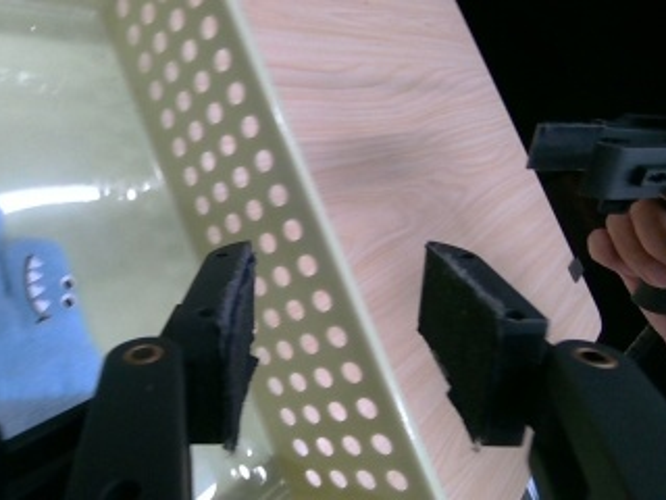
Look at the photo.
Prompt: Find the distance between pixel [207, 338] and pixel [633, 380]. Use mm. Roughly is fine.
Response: 60 millimeters

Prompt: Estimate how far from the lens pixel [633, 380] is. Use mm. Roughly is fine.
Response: 66 millimeters

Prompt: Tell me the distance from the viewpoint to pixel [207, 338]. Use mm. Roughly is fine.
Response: 62 millimeters

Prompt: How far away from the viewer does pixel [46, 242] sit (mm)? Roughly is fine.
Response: 160 millimeters

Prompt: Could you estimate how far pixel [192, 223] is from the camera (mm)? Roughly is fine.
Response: 215 millimeters

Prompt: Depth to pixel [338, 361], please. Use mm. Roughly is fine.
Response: 180 millimeters

